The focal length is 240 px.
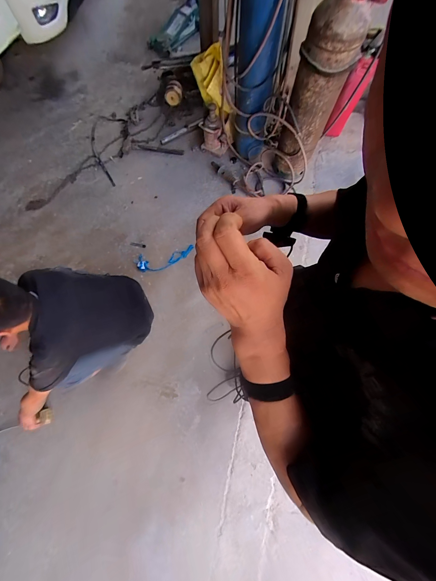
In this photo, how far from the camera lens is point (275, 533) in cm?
115.8

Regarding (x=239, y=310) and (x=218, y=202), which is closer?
(x=239, y=310)

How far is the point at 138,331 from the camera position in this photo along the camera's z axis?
1.167 metres

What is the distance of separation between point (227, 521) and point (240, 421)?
1.484 ft

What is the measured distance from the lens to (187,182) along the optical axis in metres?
1.772

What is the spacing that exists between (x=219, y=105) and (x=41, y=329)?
1.765 metres

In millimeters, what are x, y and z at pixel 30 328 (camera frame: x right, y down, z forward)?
(-690, 139, 851)

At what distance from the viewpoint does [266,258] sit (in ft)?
0.798

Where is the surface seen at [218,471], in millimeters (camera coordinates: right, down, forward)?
(-3, 952, 1239)

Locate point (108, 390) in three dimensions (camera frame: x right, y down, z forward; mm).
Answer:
(-643, 580, 1360)

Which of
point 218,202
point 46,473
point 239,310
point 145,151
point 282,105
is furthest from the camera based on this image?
point 145,151

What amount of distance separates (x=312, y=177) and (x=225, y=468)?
1980mm

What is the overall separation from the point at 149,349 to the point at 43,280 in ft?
2.273

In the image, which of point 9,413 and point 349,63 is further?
point 9,413

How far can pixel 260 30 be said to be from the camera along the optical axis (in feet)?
3.782

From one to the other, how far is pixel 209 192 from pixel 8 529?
2.230m

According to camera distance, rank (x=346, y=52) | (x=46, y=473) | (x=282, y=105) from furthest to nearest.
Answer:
(x=282, y=105)
(x=46, y=473)
(x=346, y=52)

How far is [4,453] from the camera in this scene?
1.229 metres

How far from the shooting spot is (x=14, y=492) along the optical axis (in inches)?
47.18

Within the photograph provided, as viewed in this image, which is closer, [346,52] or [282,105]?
[346,52]

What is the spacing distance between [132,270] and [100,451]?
106.9cm

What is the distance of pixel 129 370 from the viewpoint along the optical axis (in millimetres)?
1389

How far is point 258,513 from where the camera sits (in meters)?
1.178
